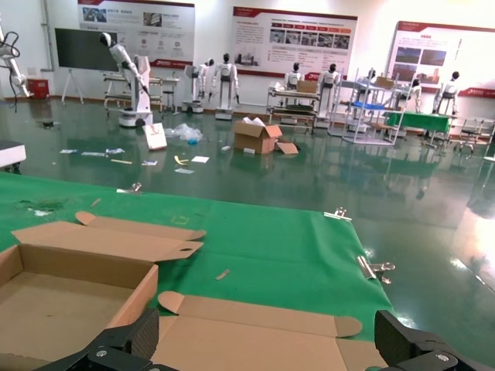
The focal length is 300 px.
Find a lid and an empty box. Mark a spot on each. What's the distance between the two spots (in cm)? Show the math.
Lid: at (255, 317), depth ≈ 45.5 cm
Empty box: at (63, 302), depth ≈ 44.6 cm
Difference in the image plane ≈ 28.8 cm
Depth difference = 45.5 − 44.6 = 0.9 cm
Total distance = √(difference in the image plane² + depth difference²) = √(28.8² + 0.9²) = 28.8 cm
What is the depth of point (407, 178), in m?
3.867
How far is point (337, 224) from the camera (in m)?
0.780
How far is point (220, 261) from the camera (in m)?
0.585
